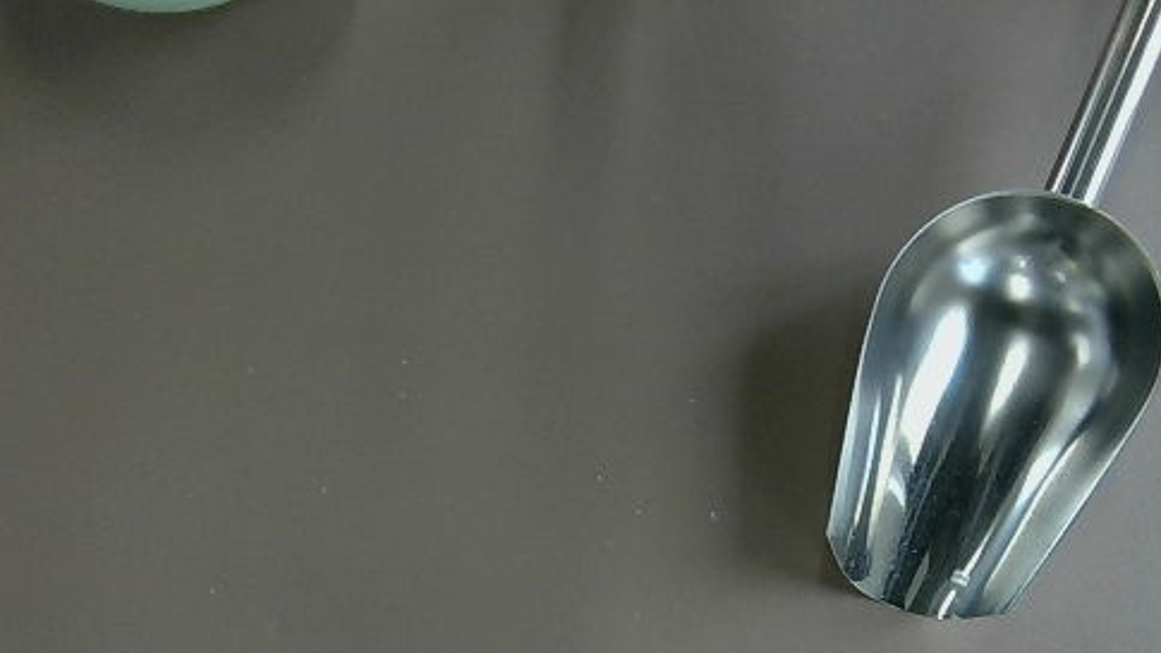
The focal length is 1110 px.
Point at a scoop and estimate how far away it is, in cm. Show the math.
Position in the image: (1008, 364)
Edges: (911, 240), (1160, 303)
Apparent span = sqrt((1160 - 911)^2 + (303 - 240)^2) = 257 px
Real span: about 8.5 cm
Distance from the camera = focal length * real span / apparent span = 1110 * 8.5 / 257 = 36.7 cm
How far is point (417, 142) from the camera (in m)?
0.415
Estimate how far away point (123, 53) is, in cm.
41.6
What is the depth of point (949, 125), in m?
0.419
